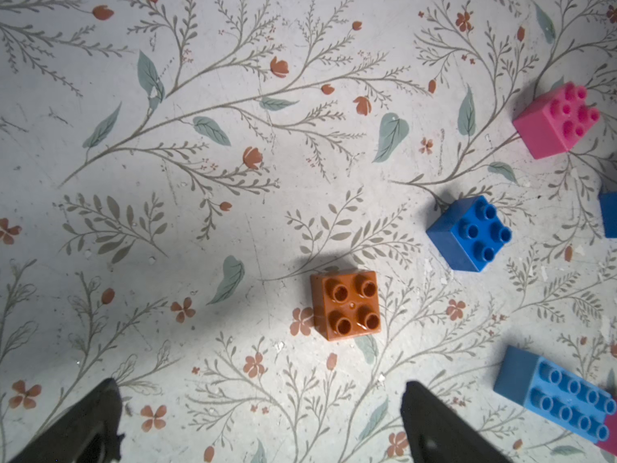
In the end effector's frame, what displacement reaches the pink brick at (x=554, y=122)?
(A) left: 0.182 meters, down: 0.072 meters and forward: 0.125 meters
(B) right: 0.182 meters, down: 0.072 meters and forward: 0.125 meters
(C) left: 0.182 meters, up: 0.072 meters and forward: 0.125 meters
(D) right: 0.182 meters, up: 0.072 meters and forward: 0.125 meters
(D) right: 0.182 meters, up: 0.072 meters and forward: 0.125 meters
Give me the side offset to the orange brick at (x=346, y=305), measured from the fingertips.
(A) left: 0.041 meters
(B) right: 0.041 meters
(B) right: 0.041 meters
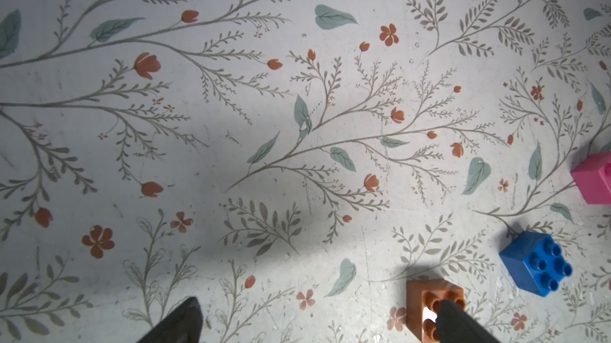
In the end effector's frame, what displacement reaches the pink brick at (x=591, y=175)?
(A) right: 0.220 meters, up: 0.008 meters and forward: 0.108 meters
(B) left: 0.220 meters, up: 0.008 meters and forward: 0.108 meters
(A) right: 0.220 meters, up: 0.008 meters and forward: 0.108 meters
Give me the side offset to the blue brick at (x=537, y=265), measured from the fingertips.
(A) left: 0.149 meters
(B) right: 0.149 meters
(B) right: 0.149 meters
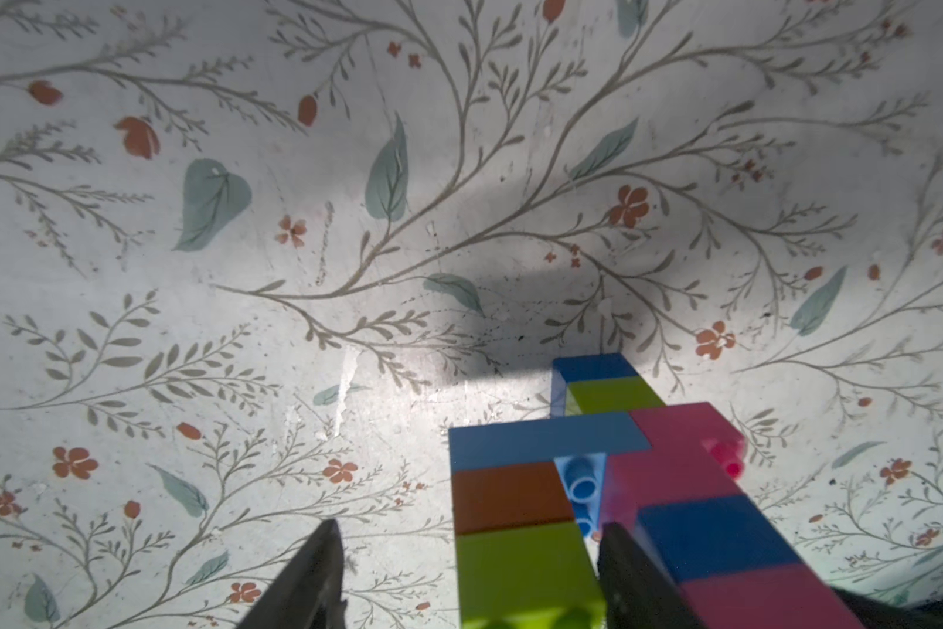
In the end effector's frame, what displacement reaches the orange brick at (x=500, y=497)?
right: 0.005 meters, up: 0.000 meters and forward: 0.012 meters
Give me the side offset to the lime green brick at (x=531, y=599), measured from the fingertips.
right: 0.010 meters
